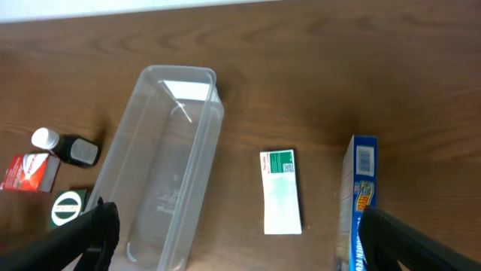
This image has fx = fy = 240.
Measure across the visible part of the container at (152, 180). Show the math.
True size ≈ 15.3 cm
Opposite edges: (107, 156), (207, 181)
Size in the image = √((207 - 107)² + (181 - 156)²) = 103 px
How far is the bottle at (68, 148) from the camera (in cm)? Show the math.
True size ≈ 11.1 cm
Opposite edges: (32, 137), (98, 157)
Size in the image = √((98 - 32)² + (157 - 137)²) = 69 px
Distance from the camera = focal length × true size / size in the image = 240 × 11.1 / 69 = 38.6 cm
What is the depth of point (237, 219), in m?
0.377
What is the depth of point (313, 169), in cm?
38.2
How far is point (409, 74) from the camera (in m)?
0.408
